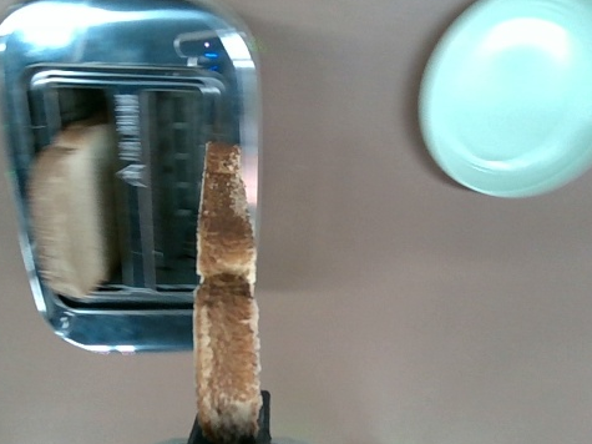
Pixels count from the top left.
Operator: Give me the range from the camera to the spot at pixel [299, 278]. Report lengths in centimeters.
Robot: Approx. 55 cm
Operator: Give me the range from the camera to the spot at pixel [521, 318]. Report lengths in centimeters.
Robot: Approx. 60 cm
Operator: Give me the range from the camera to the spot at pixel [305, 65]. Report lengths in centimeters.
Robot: Approx. 46 cm
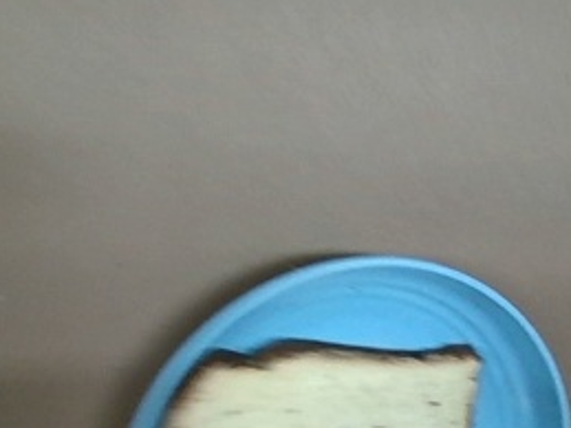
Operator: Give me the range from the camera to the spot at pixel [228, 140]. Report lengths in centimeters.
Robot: Approx. 33 cm
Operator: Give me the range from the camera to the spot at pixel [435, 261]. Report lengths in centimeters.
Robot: Approx. 37 cm
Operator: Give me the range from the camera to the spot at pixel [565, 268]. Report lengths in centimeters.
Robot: Approx. 39 cm
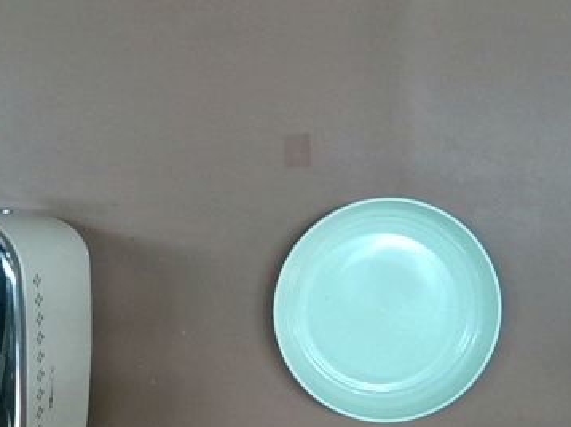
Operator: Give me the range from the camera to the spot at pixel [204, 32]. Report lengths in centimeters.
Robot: Approx. 57 cm
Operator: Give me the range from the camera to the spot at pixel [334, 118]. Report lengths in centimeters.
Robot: Approx. 57 cm
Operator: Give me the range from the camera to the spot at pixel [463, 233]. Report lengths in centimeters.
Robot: Approx. 55 cm
